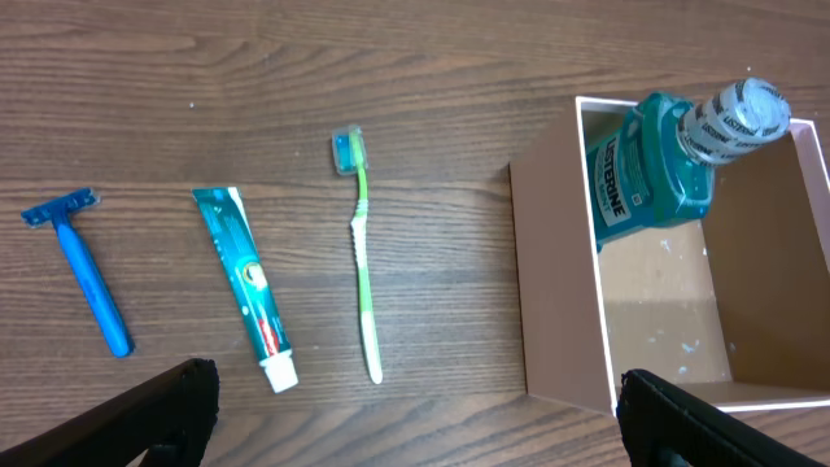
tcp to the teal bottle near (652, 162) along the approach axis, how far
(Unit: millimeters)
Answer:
~153mm.
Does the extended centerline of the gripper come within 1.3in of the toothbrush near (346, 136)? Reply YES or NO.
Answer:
NO.
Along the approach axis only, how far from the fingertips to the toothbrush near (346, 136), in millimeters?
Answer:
~246mm.
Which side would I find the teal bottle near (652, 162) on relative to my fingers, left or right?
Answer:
Right.
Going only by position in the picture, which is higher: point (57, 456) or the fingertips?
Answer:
The fingertips.
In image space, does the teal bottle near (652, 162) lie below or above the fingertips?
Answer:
Above.
